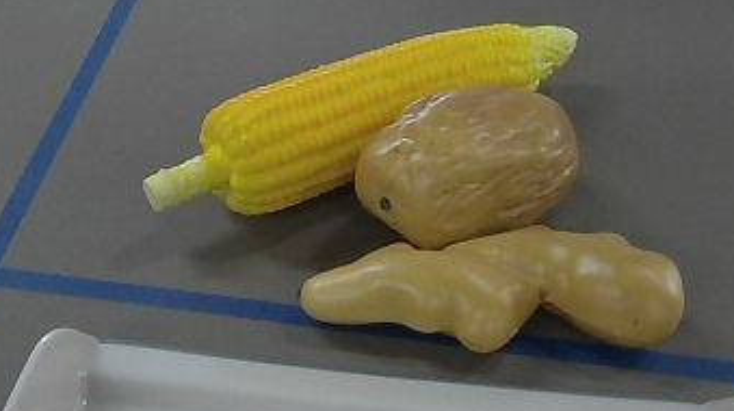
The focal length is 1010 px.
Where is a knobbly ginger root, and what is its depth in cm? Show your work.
Position in the image: (477, 288)
Endpoints: (301, 297), (680, 281)
Size in the image = √((680 − 301)² + (297 − 281)²) = 379 px
True size ≈ 13.2 cm
Distance = focal length × true size / size in the image = 1010 × 13.2 / 379 = 35.2 cm
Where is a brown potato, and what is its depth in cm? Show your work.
Position in the image: (477, 163)
Endpoints: (358, 192), (574, 135)
Size in the image = √((574 − 358)² + (192 − 135)²) = 223 px
True size ≈ 8.5 cm
Distance = focal length × true size / size in the image = 1010 × 8.5 / 223 = 38.5 cm
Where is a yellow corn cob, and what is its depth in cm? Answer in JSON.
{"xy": [284, 141], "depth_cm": 38.6}
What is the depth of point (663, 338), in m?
0.348
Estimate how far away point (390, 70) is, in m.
0.405
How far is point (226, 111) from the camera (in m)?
0.392
